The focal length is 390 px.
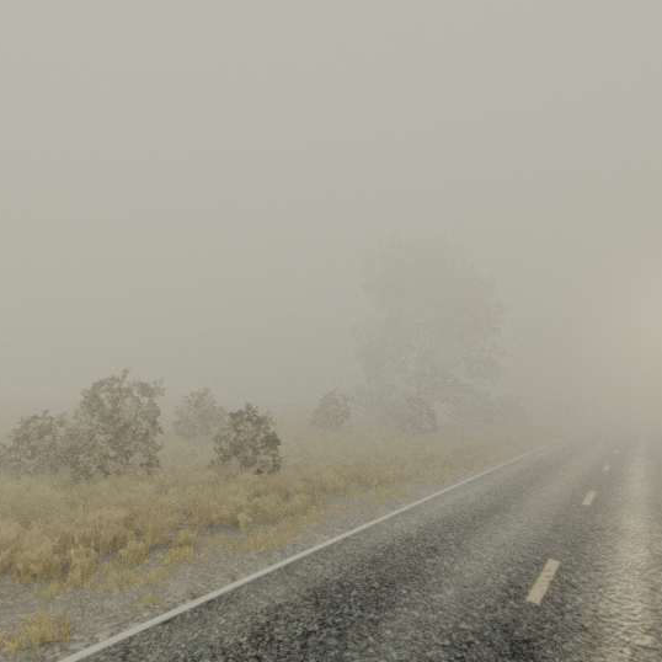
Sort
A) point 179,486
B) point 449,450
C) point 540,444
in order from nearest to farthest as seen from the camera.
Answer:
point 179,486, point 449,450, point 540,444

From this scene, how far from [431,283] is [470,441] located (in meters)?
16.2

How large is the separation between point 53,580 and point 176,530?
2.78 m

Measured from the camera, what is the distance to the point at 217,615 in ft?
16.3

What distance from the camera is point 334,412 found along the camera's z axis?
28.6 meters

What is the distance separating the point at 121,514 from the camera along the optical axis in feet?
26.4

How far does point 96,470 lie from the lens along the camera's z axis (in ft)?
36.0

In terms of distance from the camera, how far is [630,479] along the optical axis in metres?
15.7

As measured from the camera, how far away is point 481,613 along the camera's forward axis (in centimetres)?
534

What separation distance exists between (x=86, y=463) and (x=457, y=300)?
3361 centimetres

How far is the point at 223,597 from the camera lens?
5460mm

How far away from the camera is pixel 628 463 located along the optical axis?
64.9 ft

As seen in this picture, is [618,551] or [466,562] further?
[618,551]

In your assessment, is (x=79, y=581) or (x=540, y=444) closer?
(x=79, y=581)

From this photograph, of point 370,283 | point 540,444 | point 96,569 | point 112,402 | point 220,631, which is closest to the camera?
point 220,631

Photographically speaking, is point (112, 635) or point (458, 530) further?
point (458, 530)

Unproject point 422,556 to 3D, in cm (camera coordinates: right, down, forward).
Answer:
(166, 417, 717)

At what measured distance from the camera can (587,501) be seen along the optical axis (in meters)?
11.8

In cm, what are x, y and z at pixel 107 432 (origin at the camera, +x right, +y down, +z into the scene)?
(-699, 321, 1174)
